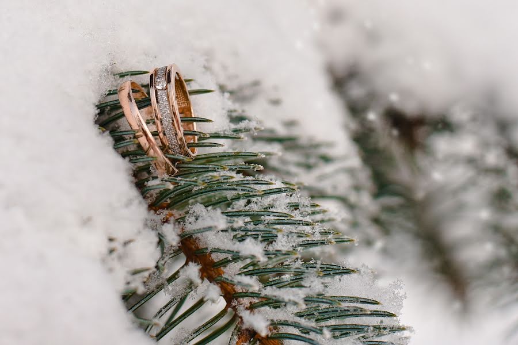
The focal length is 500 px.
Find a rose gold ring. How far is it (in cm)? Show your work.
Position in the image: (172, 110)
Endpoints: (163, 67), (182, 154)
Size in the image = √((182 − 163)² + (154 − 67)²) = 89 px
Real size ≈ 2.1 cm
Distance from the camera = focal length × real size / size in the image = 500 × 2.1 / 89 = 11.8 cm
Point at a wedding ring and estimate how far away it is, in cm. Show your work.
Position in the image: (141, 125)
Endpoints: (123, 83), (164, 173)
Size in the image = √((164 − 123)² + (173 − 83)²) = 99 px
Real size ≈ 2.1 cm
Distance from the camera = focal length × real size / size in the image = 500 × 2.1 / 99 = 10.6 cm
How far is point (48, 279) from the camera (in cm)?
8.3
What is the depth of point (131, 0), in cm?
12.5
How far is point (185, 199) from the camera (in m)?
0.105
